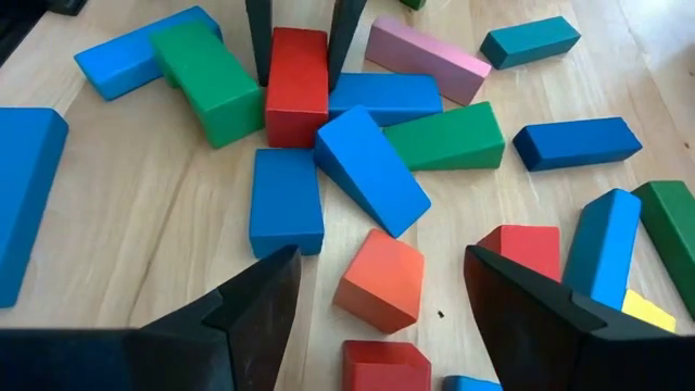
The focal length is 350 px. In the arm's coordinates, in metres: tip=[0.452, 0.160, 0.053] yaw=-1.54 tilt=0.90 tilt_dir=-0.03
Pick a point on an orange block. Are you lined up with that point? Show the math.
Orange block: pixel (380, 278)
Where the gripper would land if lowered vertically: (375, 276)
Error right in the picture: about 0.002 m
Error up in the picture: about 0.001 m
Picture right, in the arm's axes = (cos(yaw), sin(yaw)) = (cos(-1.54), sin(-1.54)) = (0.031, -1.000)
Picture up, in the arm's axes = (-sin(yaw), cos(yaw)) = (1.000, 0.031)
Move = error right * picture right + error up * picture up = 0.002 * (0.031, -1.000) + 0.001 * (1.000, 0.031) = (0.001, -0.002) m
New position = tip + move = (0.452, 0.160) + (0.001, -0.002) = (0.453, 0.158) m
Length of the move = sqrt(0.001^2 + (-0.002)^2) = 0.002 m
Lined up (within 0.02 m)? 0.002 < 0.02, so yes
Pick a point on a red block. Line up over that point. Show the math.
Red block: pixel (382, 367)
Where the gripper would land if lowered vertically: (375, 276)
Error right in the picture: about 0.003 m
Error up in the picture: about -0.028 m
Picture right, in the arm's axes = (cos(yaw), sin(yaw)) = (cos(-1.54), sin(-1.54)) = (0.031, -1.000)
Picture up, in the arm's axes = (-sin(yaw), cos(yaw)) = (1.000, 0.031)
Move = error right * picture right + error up * picture up = 0.003 * (0.031, -1.000) + (-0.028) * (1.000, 0.031) = (-0.028, -0.004) m
New position = tip + move = (0.452, 0.160) + (-0.028, -0.004) = (0.424, 0.156) m
Length of the move = sqrt((-0.028)^2 + (-0.004)^2) = 0.028 m
Lined up before moving (within 0.02 m)? 0.028 >= 0.02, so no
